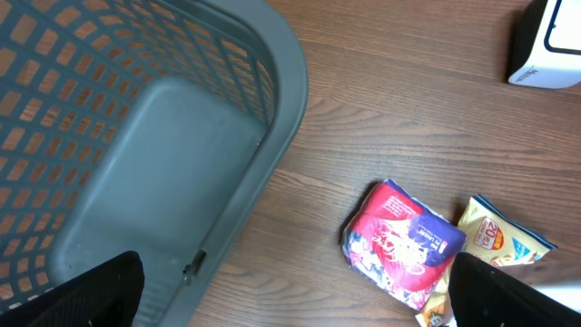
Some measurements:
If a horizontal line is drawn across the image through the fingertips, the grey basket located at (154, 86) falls above it.
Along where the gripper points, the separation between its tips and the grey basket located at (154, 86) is 38.7 cm.
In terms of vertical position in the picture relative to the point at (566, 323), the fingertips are further up.
